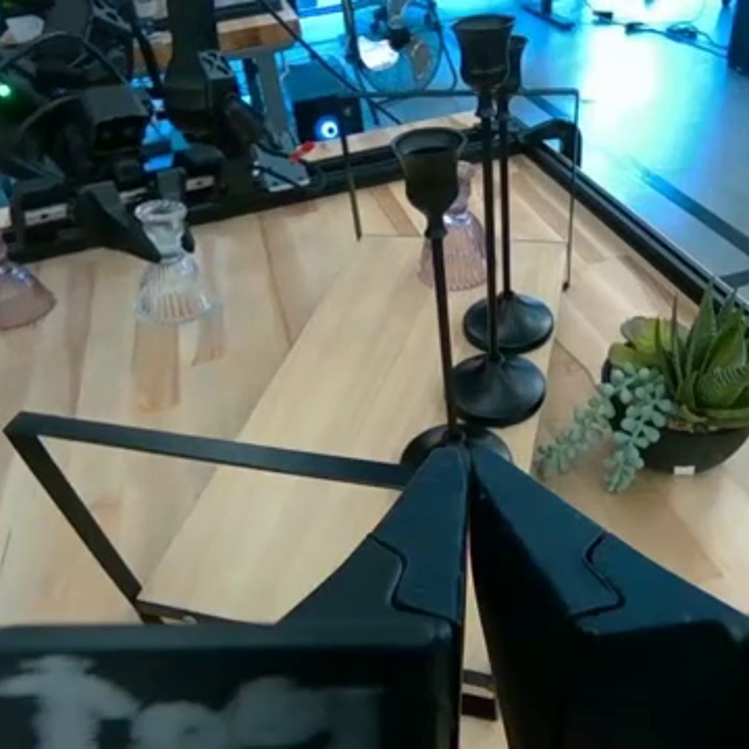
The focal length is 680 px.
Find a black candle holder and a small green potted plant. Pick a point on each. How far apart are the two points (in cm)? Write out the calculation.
Black candle holder: at (427, 148), depth ≈ 36.1 cm
Small green potted plant: at (700, 377), depth ≈ 39.3 cm
Difference in the image plane ≈ 20.1 cm
Depth difference = 39.3 - 36.1 = 3.2 cm
Total distance = sqrt(difference in the image plane^2 + depth difference^2) = sqrt(20.1^2 + 3.2^2) = 20.4 cm
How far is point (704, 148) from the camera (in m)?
2.781
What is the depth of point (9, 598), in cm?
42.9
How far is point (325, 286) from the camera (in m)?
0.681
